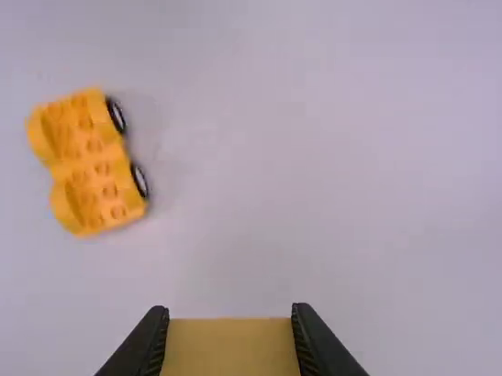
Would you mind estimating how wide the yellow car is?
Answer: Approximately 5.0 cm.
From the image, estimate how long the yellow car really is.
Answer: I'd say 9.0 cm.
Range to the yellow car?
Answer: It's 23.3 cm away.
